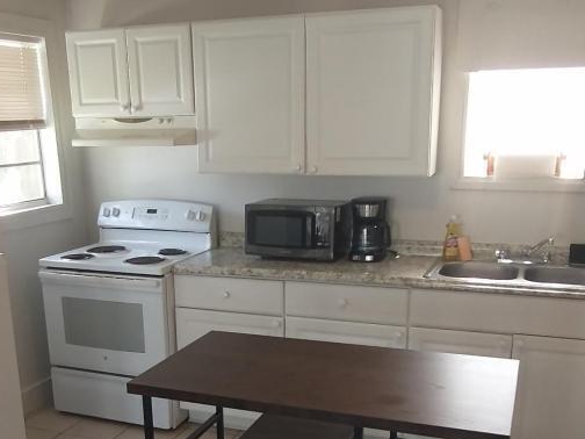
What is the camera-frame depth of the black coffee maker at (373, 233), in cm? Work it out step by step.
Opposite edges: (371, 196), (370, 262)
Actual span parallel to the image plane ≈ 32.9 cm
Apparent span = √((371 − 370)² + (262 − 196)²) = 66 px
Focal length ≈ 690 px
Distance from the camera = focal length × actual span / apparent span = 690 × 32.9 / 66 = 344.0 cm
